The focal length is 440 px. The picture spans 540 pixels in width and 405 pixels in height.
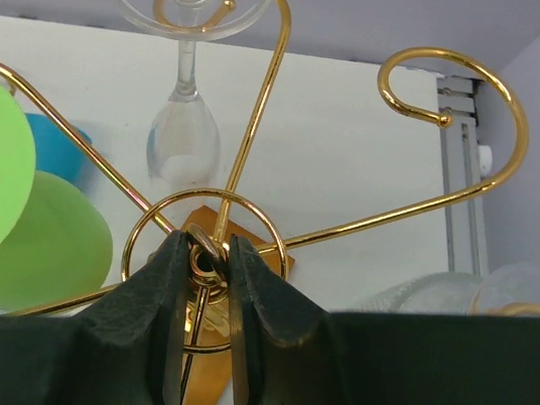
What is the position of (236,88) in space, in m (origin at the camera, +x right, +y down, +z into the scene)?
(-0.043, -0.143, 0.542)

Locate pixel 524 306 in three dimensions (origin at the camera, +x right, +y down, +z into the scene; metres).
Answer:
(0.272, 0.112, 0.510)

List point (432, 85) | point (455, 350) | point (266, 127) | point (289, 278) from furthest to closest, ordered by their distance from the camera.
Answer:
point (432, 85), point (266, 127), point (289, 278), point (455, 350)

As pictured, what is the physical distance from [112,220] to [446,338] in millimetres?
469

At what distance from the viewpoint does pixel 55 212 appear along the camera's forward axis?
19.2cm

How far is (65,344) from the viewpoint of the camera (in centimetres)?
3.3

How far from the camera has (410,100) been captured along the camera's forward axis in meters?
0.579

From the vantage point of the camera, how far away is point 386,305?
1.579ft

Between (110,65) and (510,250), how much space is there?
52.8 cm

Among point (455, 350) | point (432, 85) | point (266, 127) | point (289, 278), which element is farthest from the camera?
point (432, 85)

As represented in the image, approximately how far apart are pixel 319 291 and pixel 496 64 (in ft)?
1.244

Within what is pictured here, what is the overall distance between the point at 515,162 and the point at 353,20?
0.848ft

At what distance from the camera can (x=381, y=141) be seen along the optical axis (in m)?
0.552

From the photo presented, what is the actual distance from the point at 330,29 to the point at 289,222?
245 mm

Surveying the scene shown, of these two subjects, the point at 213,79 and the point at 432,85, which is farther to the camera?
the point at 432,85

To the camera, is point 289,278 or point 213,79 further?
point 213,79

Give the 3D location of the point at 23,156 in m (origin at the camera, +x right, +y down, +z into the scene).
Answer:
(-0.076, -0.014, 0.127)

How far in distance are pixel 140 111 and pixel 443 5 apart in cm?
36.5

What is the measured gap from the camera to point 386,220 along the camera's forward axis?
516mm

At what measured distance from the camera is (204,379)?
0.415m

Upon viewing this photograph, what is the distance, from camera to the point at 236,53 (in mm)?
558

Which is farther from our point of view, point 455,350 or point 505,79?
point 505,79

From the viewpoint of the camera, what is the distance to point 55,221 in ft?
0.629
